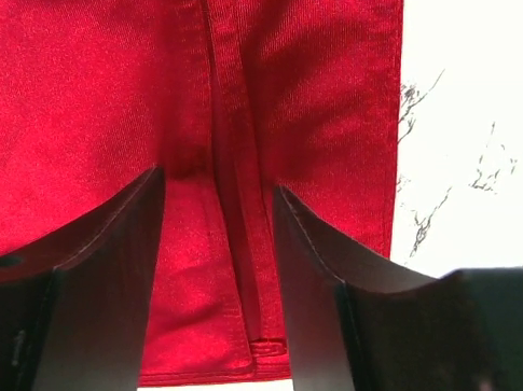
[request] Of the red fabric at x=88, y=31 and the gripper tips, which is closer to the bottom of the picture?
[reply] the gripper tips
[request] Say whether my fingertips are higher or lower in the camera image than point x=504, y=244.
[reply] higher
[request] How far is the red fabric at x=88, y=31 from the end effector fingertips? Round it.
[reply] ~3 in
